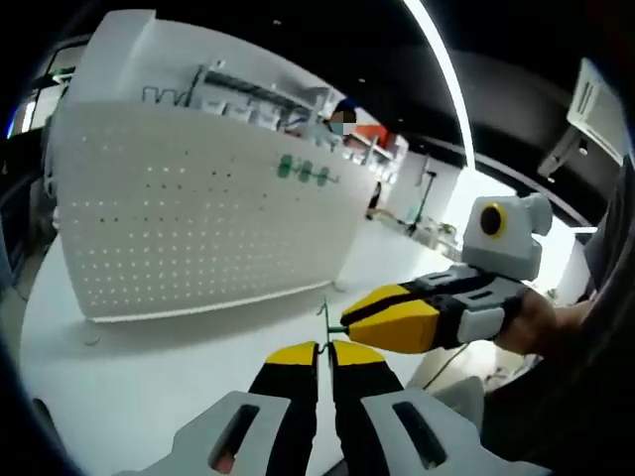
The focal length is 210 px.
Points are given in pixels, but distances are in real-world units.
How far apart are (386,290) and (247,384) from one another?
0.294 metres

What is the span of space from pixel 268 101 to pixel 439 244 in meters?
3.324

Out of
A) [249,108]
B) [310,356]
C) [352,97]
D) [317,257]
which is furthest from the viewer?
[352,97]

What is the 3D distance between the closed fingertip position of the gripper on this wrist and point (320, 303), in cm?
44.8

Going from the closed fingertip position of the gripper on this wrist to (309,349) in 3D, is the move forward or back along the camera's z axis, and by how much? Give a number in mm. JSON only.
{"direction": "back", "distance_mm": 29}

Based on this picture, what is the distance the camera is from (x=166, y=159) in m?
0.218

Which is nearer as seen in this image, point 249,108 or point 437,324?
point 437,324

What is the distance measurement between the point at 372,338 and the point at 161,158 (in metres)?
0.317

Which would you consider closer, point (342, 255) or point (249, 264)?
point (249, 264)

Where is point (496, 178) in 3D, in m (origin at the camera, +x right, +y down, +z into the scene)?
(4.399, -1.591, 3.726)

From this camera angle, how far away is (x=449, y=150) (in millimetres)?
4276

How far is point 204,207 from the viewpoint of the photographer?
0.974 feet

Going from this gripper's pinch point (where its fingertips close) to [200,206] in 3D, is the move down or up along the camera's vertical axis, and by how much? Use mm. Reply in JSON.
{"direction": "up", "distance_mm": 107}

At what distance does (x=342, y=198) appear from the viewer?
0.522 m

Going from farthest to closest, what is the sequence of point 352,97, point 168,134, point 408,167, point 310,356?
1. point 408,167
2. point 352,97
3. point 168,134
4. point 310,356

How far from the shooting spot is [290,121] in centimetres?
273.2

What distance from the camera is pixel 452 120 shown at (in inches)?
113.30

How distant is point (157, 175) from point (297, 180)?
0.258 meters

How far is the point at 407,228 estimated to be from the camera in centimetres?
218.9

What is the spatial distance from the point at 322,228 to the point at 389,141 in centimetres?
468.4

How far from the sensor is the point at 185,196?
0.870 ft

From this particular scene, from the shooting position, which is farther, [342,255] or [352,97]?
[352,97]

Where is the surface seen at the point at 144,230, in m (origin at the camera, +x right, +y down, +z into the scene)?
(-0.266, -0.018, 0.236)

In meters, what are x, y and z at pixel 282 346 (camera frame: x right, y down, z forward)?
(-0.076, 0.207, 0.380)

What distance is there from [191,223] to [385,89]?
12.186 feet

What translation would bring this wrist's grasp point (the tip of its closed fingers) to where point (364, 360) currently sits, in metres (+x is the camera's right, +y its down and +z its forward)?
(0.021, -0.001, -0.047)

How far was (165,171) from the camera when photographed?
224 millimetres
